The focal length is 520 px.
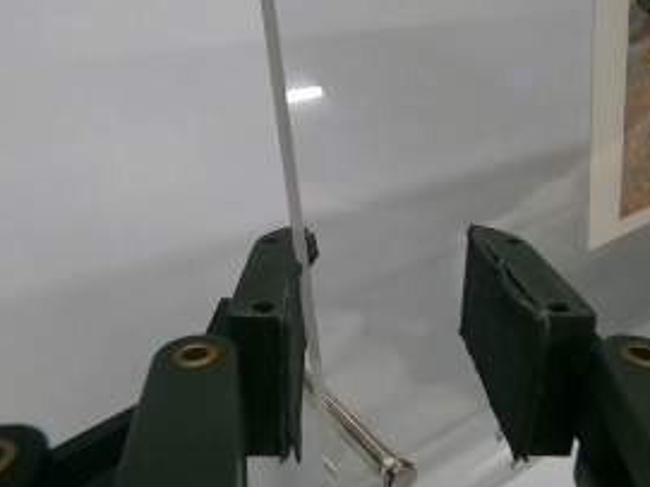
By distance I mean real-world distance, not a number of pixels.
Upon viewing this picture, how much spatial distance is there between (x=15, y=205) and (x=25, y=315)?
0.151 ft

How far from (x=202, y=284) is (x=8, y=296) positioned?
2.26 inches

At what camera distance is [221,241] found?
0.615 feet

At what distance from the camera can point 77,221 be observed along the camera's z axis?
0.181 m

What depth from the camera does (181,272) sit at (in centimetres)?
17.6

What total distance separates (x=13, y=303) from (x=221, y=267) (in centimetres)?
6.3

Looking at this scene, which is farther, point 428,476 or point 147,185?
point 147,185

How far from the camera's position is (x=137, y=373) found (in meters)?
0.151

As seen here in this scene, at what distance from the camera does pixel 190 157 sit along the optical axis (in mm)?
212

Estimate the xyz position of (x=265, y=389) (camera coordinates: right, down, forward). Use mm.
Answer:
(-9, 22, 77)

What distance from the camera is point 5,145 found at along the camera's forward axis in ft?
0.644

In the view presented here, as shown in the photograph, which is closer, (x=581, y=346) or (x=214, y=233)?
(x=581, y=346)

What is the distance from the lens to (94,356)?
0.496 feet

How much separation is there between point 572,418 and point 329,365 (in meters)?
0.099

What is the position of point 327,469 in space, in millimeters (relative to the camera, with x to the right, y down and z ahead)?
(1, 60, 138)

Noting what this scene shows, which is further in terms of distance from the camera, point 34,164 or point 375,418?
point 34,164

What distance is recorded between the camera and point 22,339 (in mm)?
150

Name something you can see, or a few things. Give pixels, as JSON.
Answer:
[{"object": "metal pin", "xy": [363, 433]}]
